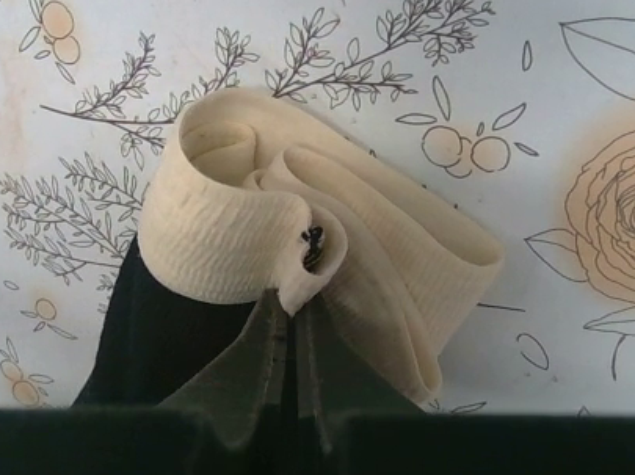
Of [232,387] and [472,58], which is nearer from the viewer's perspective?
[232,387]

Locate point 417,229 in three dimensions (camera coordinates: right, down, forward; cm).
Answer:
(2.2, -0.2, 13.6)

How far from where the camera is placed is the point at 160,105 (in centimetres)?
15.8

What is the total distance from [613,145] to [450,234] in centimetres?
3.8

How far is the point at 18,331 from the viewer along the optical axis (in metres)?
0.209

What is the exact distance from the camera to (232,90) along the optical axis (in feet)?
0.478

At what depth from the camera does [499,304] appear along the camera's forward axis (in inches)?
5.81

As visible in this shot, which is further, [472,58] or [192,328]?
[192,328]

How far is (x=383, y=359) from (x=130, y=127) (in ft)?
0.293

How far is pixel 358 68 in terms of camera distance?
137 mm

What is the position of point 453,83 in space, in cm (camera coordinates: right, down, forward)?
(2.9, -3.3, 13.2)

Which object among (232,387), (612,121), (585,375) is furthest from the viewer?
(585,375)

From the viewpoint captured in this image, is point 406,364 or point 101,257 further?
point 101,257

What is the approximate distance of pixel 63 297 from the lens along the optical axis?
0.642 feet

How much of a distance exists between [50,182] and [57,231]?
16mm

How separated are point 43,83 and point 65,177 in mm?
27

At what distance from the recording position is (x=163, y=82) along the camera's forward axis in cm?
15.5

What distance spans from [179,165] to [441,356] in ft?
0.266

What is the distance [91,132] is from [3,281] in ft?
0.229

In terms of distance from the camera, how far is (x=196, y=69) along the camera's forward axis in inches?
5.93

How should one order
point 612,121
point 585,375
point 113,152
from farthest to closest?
1. point 113,152
2. point 585,375
3. point 612,121

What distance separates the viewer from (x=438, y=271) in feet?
0.450

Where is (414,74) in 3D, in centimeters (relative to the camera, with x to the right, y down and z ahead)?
(2.1, -3.6, 13.4)
